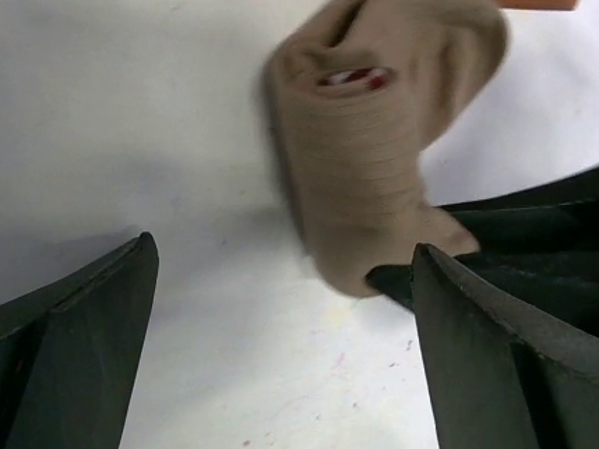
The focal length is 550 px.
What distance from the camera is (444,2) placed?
190 millimetres

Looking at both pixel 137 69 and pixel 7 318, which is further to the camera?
pixel 137 69

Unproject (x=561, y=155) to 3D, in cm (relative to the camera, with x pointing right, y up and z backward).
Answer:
(19.2, 5.1, -39.4)

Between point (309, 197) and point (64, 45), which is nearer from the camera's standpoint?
point (64, 45)

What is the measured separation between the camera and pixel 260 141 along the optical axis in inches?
7.03

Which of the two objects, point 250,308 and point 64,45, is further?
point 250,308

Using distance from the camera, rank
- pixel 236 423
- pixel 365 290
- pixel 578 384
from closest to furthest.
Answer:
pixel 578 384
pixel 365 290
pixel 236 423

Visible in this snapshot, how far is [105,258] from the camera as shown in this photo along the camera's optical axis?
12.4 centimetres

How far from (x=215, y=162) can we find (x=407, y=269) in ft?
0.235

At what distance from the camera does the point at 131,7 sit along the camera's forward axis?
13.3 cm

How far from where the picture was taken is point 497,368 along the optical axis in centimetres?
8.7

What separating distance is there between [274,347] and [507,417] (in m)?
0.142

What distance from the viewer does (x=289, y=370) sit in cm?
23.0

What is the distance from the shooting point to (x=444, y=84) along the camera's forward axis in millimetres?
214

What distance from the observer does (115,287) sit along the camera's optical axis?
0.384 feet

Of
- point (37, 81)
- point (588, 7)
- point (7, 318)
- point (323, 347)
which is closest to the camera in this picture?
point (7, 318)

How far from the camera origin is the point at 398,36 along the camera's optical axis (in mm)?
187

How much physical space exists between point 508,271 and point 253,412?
0.113 metres

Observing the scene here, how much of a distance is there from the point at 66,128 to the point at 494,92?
0.753 feet

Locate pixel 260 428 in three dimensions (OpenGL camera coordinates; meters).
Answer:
(-0.016, -0.083, -0.228)

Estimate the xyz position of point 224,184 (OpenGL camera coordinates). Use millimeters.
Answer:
(-24, 13, -174)

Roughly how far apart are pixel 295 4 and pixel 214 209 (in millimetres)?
70

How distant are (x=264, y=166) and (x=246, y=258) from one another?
0.033 meters
